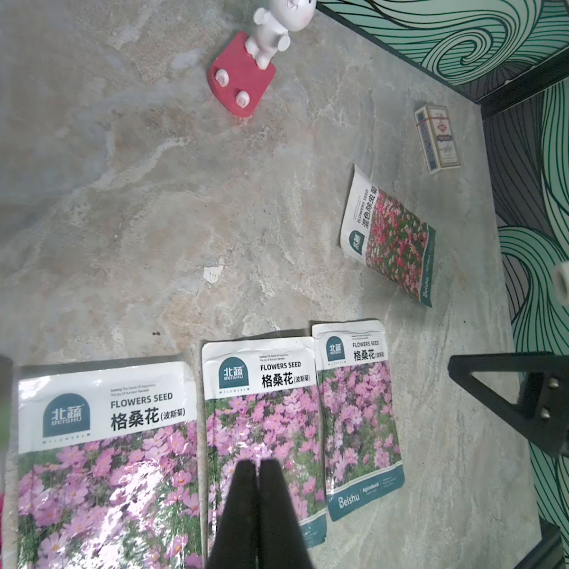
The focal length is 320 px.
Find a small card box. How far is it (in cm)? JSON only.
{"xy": [437, 139], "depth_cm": 45.5}
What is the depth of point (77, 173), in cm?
23.0
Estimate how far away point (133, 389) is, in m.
0.226
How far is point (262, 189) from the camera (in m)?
0.310
